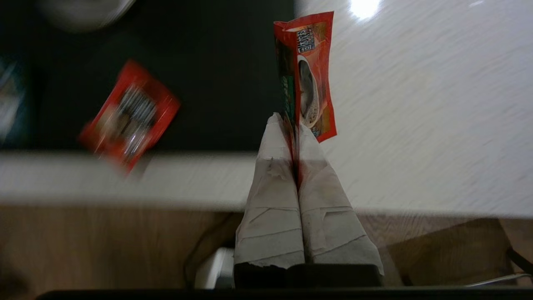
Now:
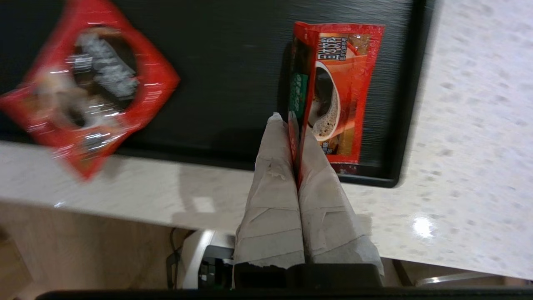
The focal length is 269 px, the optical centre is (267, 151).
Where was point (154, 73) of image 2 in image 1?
[165, 102]
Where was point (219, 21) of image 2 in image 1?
[200, 70]
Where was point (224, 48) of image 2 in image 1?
[204, 84]
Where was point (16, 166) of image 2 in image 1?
[81, 174]
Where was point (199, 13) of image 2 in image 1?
[189, 67]
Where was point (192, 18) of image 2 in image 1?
[185, 70]
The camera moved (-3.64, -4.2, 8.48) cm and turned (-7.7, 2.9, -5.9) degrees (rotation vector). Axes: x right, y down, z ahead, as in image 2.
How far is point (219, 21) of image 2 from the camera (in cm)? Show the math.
Same point in image 1: (200, 70)
Lens distortion: small
Corrected for the turn = (200, 70) rotated by (7.7, -2.9, 5.9) degrees = (193, 19)
Parallax in x = 193 − 219 = -26 px
Pixels from centre = 193 − 267 = -74 px
Depth = (focal length × move right − pixels from centre × move ahead) / parallax = (269 × (-3.64) − (-74) × 8.48) / (-26) = (-979.16 − (-627.52)) / (-26) = -351.64 / (-26) = 13.5 cm
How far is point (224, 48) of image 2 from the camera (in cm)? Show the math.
Same point in image 1: (204, 84)
Lens distortion: small
Corrected for the turn = (204, 84) rotated by (7.7, -2.9, 5.9) degrees = (196, 36)
Parallax in x = 196 − 224 = -28 px
Pixels from centre = 196 − 267 = -71 px
Depth = (focal length × move right − pixels from centre × move ahead) / parallax = (269 × (-3.64) − (-71) × 8.48) / (-28) = (-979.16 − (-602.08)) / (-28) = -377.08 / (-28) = 13.5 cm
